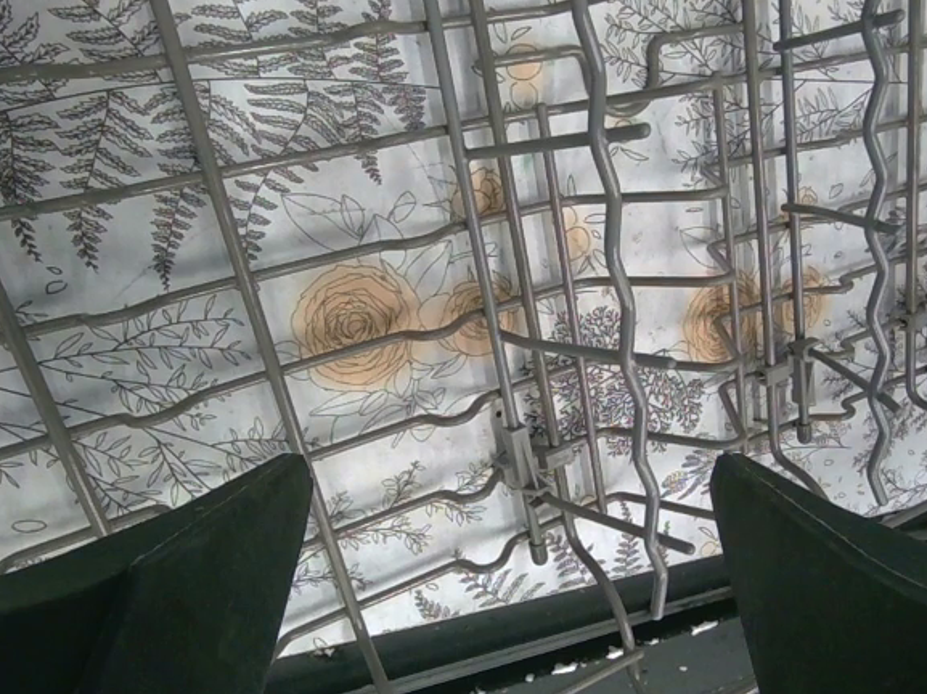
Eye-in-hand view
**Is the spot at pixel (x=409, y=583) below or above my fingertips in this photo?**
below

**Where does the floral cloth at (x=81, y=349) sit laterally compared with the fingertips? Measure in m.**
left 0.118 m

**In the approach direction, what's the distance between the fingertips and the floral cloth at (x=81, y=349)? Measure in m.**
~0.043 m

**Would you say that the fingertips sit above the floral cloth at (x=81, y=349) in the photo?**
no

